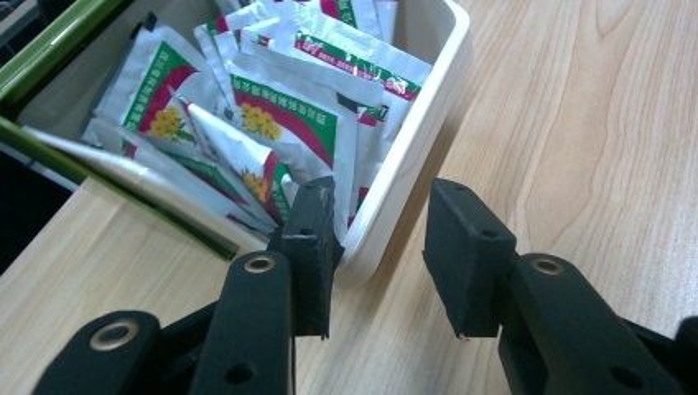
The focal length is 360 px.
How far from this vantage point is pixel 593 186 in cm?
14.4

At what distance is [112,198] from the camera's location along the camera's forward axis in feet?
1.15

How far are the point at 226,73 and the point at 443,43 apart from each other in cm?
10.8

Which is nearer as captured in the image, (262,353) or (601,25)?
(262,353)

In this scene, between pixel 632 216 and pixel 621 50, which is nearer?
pixel 632 216

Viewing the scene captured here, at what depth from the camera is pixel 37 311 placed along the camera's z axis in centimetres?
29.7

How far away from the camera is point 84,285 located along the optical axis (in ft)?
0.93

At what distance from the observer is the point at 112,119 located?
0.16 metres

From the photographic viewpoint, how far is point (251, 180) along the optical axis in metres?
0.15

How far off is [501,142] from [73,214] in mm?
418

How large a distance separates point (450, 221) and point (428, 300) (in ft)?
0.24

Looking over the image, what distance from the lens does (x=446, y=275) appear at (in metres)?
0.09

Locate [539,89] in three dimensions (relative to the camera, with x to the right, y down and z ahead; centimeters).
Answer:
(9.8, -5.6, 18.3)

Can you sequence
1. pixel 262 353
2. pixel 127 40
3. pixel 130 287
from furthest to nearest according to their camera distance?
pixel 130 287 → pixel 127 40 → pixel 262 353

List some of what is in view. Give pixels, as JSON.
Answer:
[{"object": "white box", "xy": [417, 155]}]

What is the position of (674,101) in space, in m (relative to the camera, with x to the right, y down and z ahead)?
(0.135, -0.040, 0.148)

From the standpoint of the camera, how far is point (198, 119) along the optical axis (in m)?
0.17

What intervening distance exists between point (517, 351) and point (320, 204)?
54 millimetres
